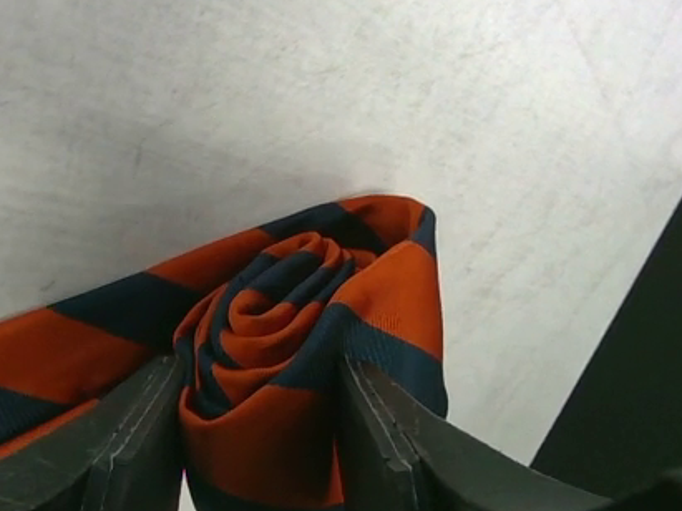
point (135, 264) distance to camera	168 mm
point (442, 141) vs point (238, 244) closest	point (238, 244)
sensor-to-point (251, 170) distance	177 mm
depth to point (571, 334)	298 mm
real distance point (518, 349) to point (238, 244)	151 mm
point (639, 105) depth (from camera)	258 mm
